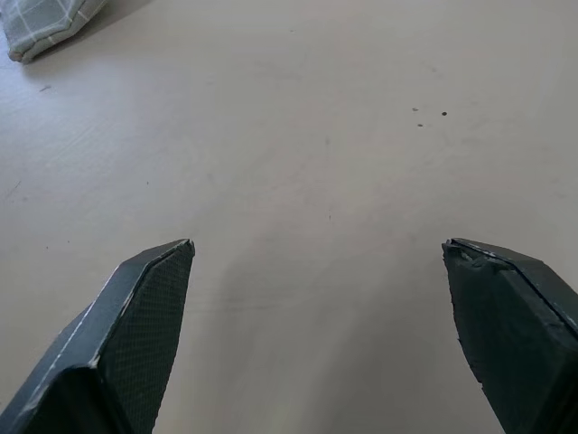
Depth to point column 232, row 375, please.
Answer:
4.2in.
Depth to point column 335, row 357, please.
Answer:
4.2in.
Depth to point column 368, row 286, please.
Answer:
4.6in.
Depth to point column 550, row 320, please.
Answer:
2.4in.
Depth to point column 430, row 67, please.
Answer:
7.6in.
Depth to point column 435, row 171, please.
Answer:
5.7in.
